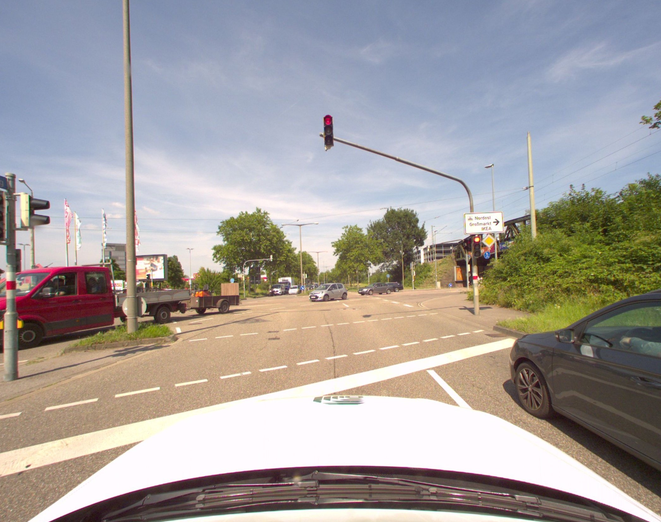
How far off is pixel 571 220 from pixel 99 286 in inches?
1092

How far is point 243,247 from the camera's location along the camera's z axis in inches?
1818

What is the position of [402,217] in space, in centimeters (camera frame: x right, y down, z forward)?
(1483, -876, 6364)

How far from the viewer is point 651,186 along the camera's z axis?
15727 millimetres

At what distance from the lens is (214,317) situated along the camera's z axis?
1439 cm

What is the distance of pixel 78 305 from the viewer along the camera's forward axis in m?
9.48

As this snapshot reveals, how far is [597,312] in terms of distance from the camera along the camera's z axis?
268 cm

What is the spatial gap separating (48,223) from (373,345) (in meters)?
6.63

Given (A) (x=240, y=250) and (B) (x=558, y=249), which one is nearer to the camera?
(B) (x=558, y=249)

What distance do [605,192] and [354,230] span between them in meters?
44.2

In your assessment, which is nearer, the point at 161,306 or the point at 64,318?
the point at 64,318

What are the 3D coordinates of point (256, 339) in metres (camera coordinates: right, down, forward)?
(-2.00, 2.13, 8.24)

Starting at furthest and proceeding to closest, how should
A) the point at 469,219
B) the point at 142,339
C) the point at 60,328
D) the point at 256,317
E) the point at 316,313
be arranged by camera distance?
the point at 316,313 > the point at 256,317 > the point at 469,219 > the point at 60,328 > the point at 142,339

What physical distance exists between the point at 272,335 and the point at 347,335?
2140mm

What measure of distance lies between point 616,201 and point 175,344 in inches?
908

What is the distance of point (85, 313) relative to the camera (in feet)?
31.6

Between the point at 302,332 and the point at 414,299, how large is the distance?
53.8 ft

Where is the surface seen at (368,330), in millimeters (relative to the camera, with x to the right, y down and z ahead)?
(1168, 2095, 9180)

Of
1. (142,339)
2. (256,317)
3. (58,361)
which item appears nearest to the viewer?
(58,361)

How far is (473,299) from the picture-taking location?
18.6 meters

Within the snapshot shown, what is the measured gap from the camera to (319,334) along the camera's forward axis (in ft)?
28.4

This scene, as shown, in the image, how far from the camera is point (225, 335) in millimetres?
8967

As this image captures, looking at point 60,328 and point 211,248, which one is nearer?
point 60,328
